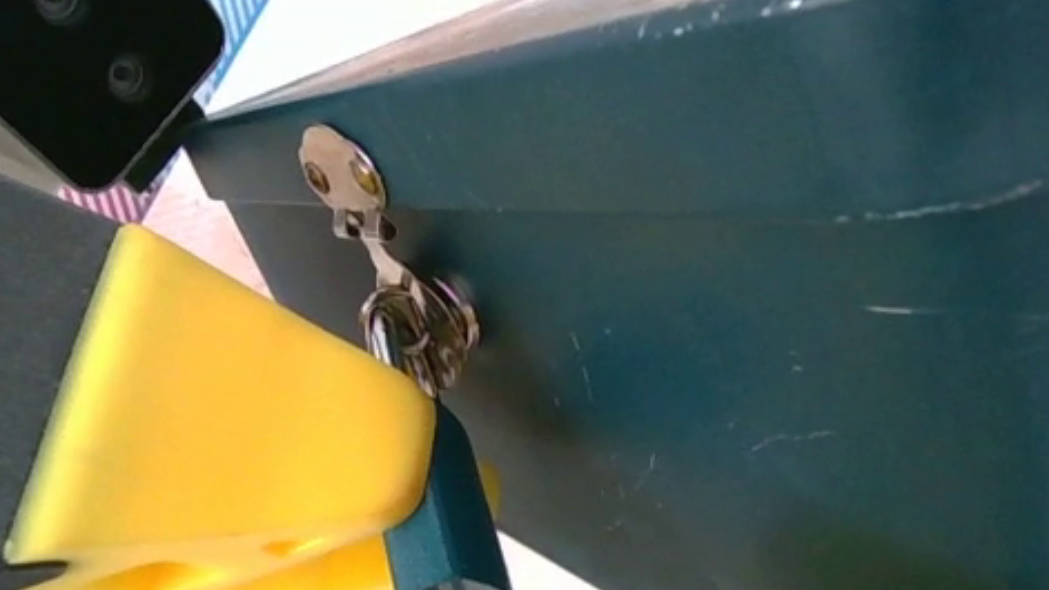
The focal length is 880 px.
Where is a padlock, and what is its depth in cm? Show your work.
Position in the image: (448, 526)
Edges: (386, 544), (491, 514)
Apparent span = √((491 − 386)² + (544 − 514)²) = 109 px
True span ≈ 1.2 cm
Depth = focal length × true span ÷ apparent span = 880 × 1.2 ÷ 109 = 9.7 cm
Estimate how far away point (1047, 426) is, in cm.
6.1
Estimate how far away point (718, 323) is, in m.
0.08
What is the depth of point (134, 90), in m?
0.15
